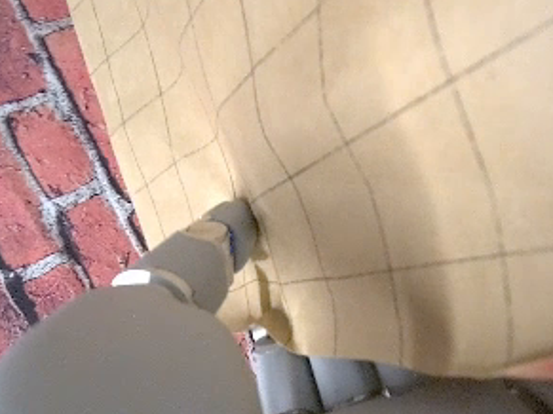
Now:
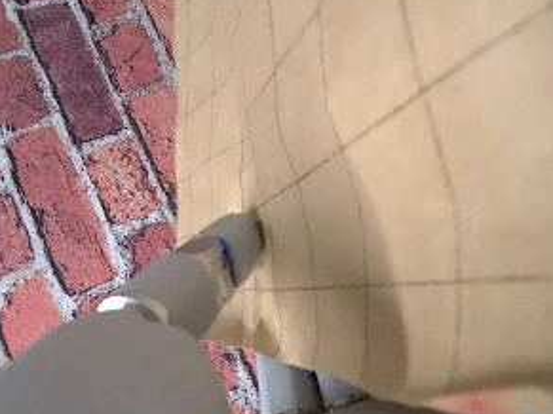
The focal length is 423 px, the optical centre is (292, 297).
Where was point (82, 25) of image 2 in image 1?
out of view
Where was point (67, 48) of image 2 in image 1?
out of view
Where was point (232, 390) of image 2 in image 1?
[42, 91]
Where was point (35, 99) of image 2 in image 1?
out of view
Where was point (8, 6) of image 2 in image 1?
out of view
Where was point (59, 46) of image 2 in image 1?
out of view
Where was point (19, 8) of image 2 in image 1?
out of view
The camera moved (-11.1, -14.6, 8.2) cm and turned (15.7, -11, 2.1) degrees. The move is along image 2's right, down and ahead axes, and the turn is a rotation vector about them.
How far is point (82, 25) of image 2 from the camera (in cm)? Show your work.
Same point in image 1: out of view, so can't triangulate
Depth by eye ≈ 50.0 cm
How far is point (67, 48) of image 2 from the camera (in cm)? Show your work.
Same point in image 1: out of view, so can't triangulate
Depth by eye ≈ 48.9 cm
